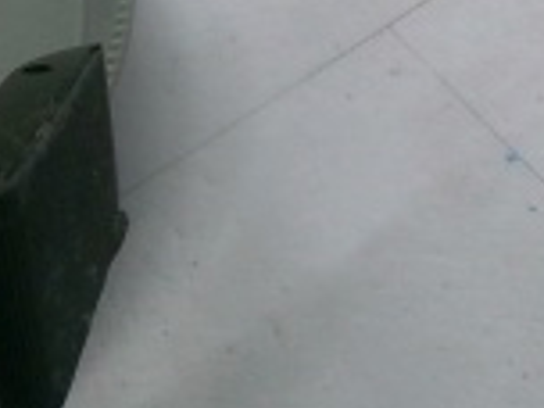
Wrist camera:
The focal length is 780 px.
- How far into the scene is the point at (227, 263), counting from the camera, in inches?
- 6.2 in
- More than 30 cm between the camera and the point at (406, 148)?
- no
